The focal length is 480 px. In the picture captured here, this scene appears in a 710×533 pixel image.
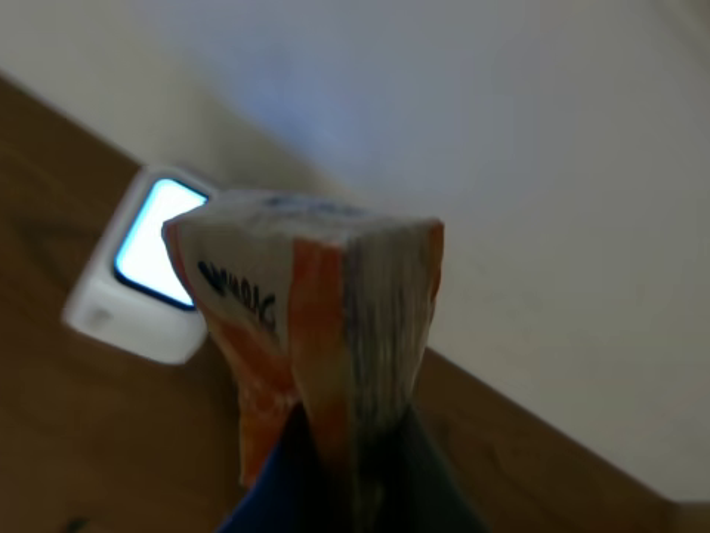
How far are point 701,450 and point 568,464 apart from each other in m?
0.150

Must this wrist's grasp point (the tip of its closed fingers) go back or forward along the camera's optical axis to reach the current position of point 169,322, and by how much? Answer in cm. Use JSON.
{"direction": "forward", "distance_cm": 22.9}

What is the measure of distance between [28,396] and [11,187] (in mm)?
154

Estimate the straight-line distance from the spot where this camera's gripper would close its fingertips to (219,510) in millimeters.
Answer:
319

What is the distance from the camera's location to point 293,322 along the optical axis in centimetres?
7.5

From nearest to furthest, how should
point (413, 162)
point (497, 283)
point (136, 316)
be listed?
point (136, 316), point (413, 162), point (497, 283)

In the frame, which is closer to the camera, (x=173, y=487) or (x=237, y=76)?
(x=237, y=76)

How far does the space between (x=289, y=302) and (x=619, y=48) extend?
26.3 cm

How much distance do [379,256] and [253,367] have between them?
42 mm

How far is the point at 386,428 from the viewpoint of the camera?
0.257ft

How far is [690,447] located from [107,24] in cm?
73.1

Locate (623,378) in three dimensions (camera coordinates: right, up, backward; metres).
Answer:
(0.276, -0.115, -0.497)

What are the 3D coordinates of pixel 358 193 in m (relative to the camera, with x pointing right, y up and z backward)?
(0.003, 0.058, -0.382)

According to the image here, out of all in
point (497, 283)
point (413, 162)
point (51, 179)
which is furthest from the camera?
point (497, 283)

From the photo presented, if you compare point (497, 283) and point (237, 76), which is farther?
point (497, 283)

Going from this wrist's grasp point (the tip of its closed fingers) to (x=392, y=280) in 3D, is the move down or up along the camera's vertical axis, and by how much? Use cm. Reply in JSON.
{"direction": "up", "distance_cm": 3.2}

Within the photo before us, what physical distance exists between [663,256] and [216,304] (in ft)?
1.205

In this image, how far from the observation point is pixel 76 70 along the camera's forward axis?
35.2 cm

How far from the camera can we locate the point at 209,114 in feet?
1.163

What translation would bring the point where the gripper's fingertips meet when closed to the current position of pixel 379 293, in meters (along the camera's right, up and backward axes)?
(0.006, 0.030, 0.020)

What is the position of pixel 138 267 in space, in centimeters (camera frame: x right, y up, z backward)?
(-14.4, 0.0, -31.5)

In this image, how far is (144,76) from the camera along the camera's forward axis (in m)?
0.340

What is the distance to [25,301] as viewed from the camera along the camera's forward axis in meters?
0.329

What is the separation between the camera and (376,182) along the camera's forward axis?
36.9 cm

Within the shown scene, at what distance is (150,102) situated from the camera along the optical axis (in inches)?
14.13

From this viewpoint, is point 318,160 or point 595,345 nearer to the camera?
point 318,160

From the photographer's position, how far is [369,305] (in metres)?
0.072
